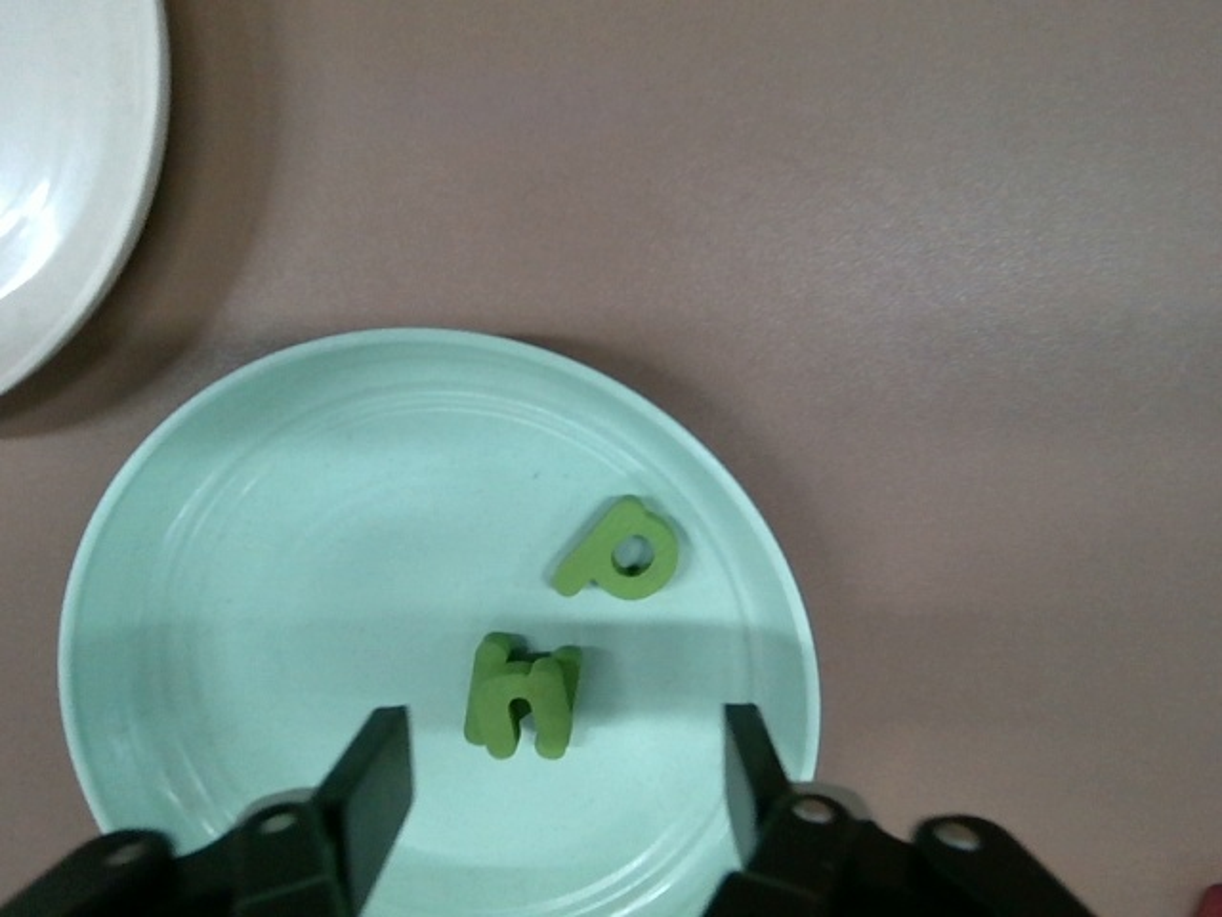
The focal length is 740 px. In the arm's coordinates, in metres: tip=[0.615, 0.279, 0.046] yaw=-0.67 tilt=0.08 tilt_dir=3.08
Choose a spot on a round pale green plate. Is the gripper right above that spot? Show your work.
Round pale green plate: pixel (298, 562)
Spot straight below the gripper: (586, 645)
Gap right in the picture ≈ -0.081 m
Gap up in the picture ≈ 0.025 m
Picture right, in the arm's axes = (cos(yaw), sin(yaw)) = (cos(-0.67), sin(-0.67)) = (0.784, -0.621)
Picture up, in the arm's axes = (-sin(yaw), cos(yaw)) = (0.621, 0.784)
Move = gap right × picture right + gap up × picture up = -0.081 × (0.784, -0.621) + 0.025 × (0.621, 0.784) = (-0.048, 0.070) m
Target = tip + move = (0.615, 0.279) + (-0.048, 0.070) = (0.567, 0.349) m
Distance to move = √((-0.048)² + 0.070²) = 0.085 m
Lined up (within 0.02 m)? 0.085 ≥ 0.02, so no
